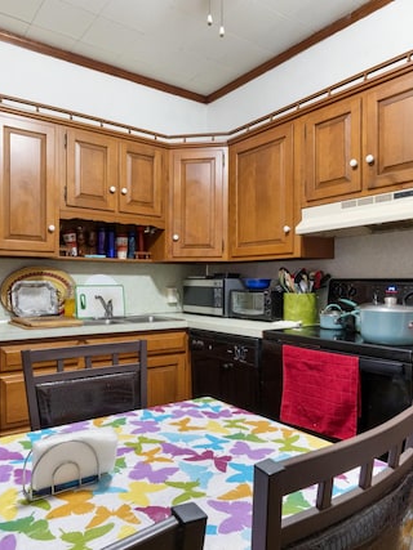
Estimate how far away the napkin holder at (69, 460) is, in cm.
77.4
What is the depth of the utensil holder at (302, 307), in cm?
254.9
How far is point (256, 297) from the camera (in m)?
2.74
